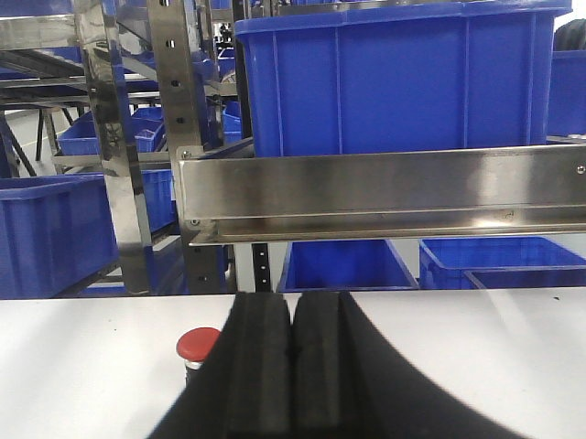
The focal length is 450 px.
### What's the camera depth reading for the steel shelf rail near 385,194?
a) 128 centimetres
b) 31 centimetres
c) 50 centimetres
d) 80 centimetres
c

### whether the red button near 199,346 is farther from the viewer than the spot at pixel 389,104
a) Yes
b) No
b

### Find the depth of the spot at pixel 494,147.
a) 94 centimetres
b) 27 centimetres
c) 14 centimetres
d) 50 centimetres
d

### Would the spot at pixel 36,268 be more than 30 centimetres from the camera in this shot?
a) Yes
b) No
a

### What is the depth value of the spot at pixel 539,185?
a) 49 centimetres
b) 23 centimetres
a

